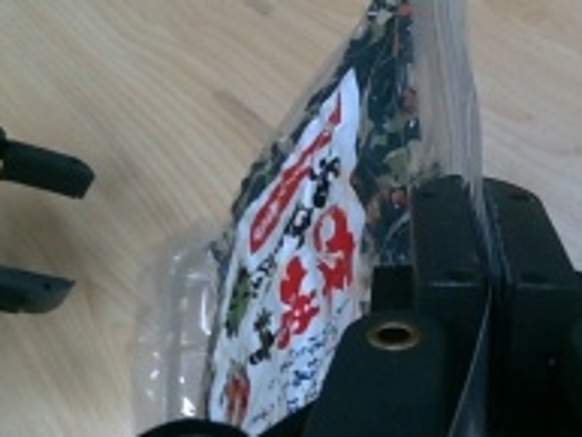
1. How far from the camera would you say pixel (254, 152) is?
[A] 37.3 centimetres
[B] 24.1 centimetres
A
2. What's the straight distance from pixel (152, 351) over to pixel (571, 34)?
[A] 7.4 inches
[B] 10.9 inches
B
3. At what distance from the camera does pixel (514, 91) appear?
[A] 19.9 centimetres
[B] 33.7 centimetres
B
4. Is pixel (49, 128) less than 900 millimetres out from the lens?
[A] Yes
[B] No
A
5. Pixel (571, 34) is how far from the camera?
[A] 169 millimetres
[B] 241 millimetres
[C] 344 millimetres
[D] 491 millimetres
C
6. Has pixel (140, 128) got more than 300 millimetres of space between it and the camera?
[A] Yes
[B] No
A
